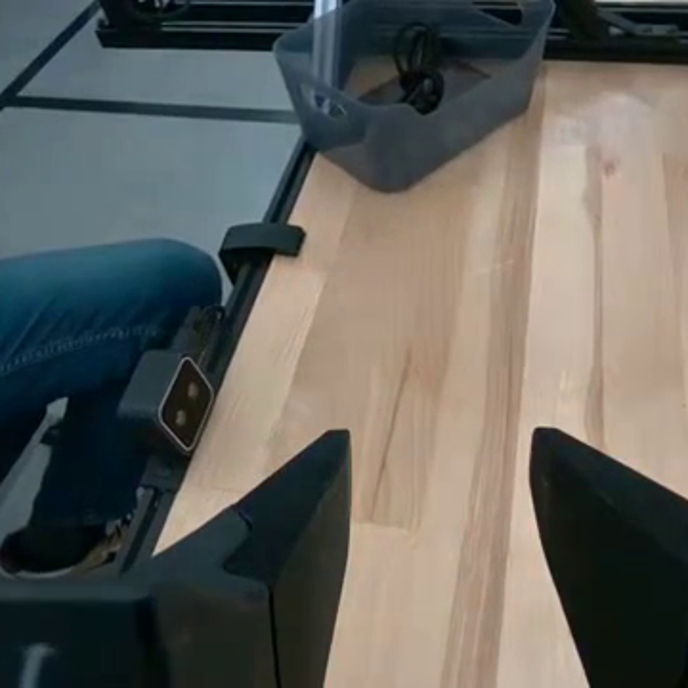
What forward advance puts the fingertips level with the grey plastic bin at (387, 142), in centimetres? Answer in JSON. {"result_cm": 37.2}
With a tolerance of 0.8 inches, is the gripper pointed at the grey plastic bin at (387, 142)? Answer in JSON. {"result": false}
